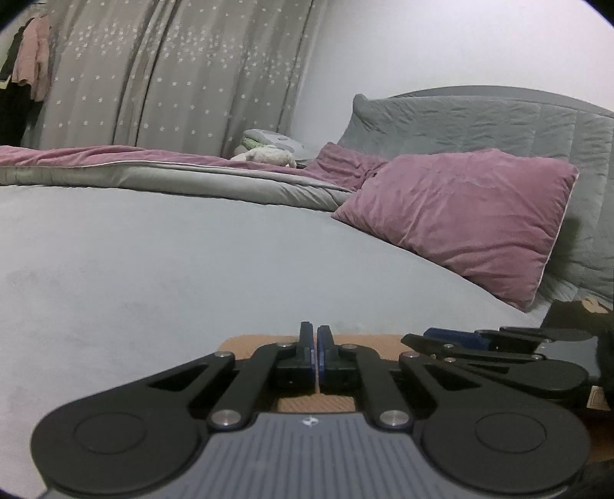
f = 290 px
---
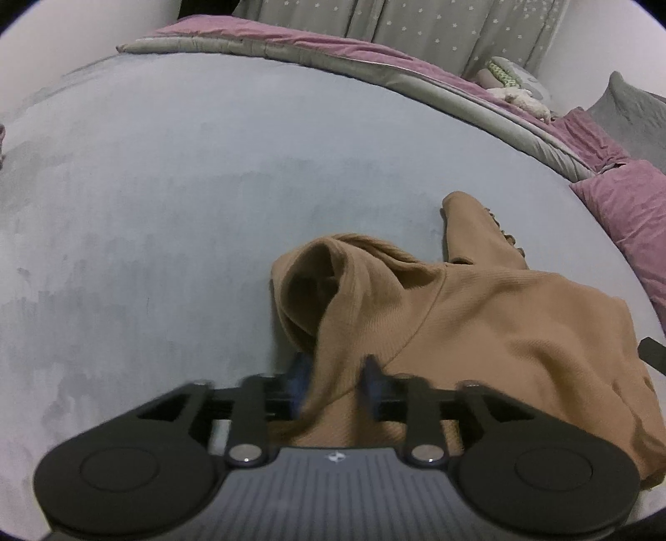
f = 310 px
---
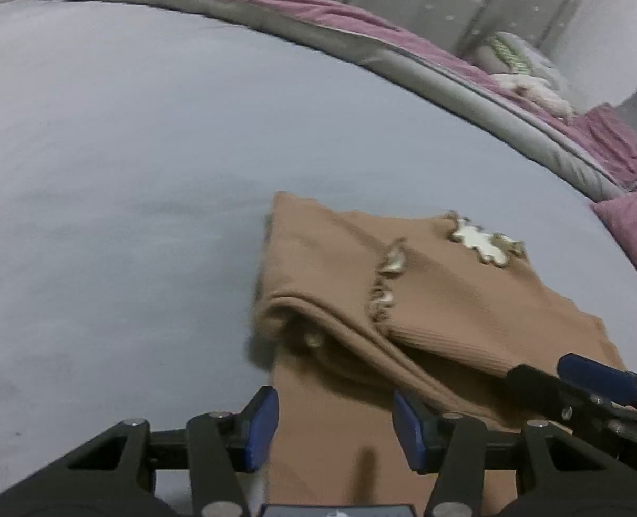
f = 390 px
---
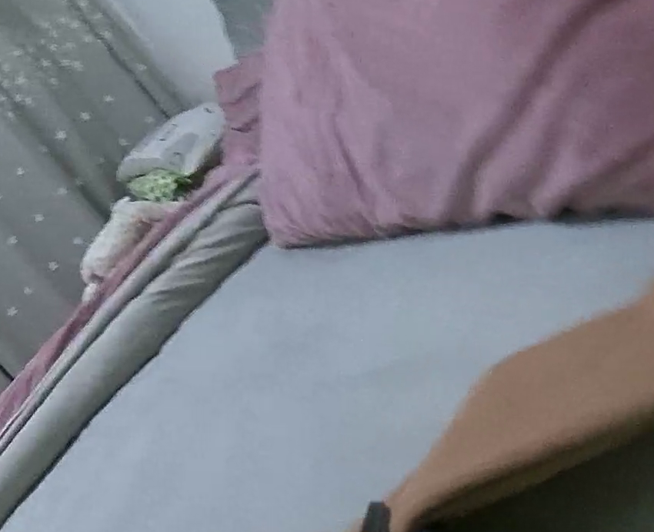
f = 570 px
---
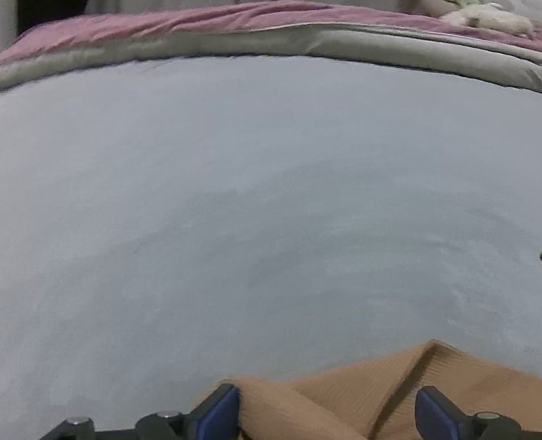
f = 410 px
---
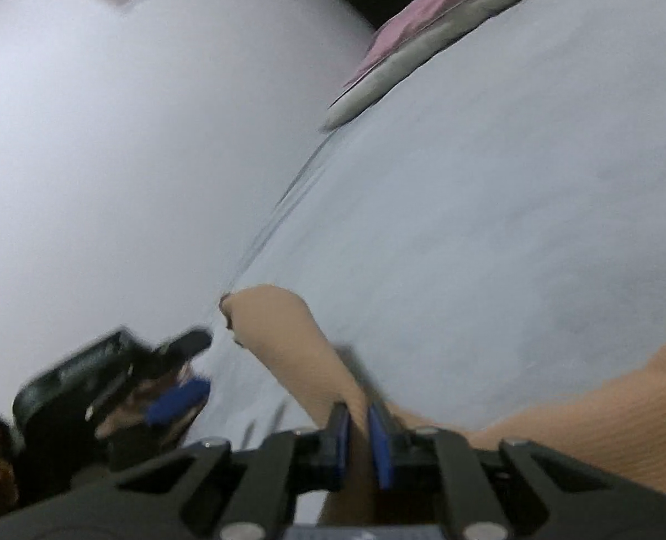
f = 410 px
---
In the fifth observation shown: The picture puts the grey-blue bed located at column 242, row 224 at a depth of 1.0 feet.
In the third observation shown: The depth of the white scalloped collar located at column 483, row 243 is 1.2 feet.
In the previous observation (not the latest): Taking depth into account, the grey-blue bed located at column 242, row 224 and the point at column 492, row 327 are 0.6 feet apart.
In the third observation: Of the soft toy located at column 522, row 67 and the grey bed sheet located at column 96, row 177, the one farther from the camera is the soft toy.
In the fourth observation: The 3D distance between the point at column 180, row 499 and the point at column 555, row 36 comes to 1.1 feet.
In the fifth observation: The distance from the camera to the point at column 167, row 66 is 2.7 feet.
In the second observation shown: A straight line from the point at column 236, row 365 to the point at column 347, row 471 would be 0.5 feet long.
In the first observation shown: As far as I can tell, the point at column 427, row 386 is 0.2 feet from the camera.
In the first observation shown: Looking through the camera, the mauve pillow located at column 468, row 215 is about 1.8 feet away.
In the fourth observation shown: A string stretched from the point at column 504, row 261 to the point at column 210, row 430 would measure 0.8 feet.
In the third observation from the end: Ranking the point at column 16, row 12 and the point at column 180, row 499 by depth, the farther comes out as the point at column 16, row 12.
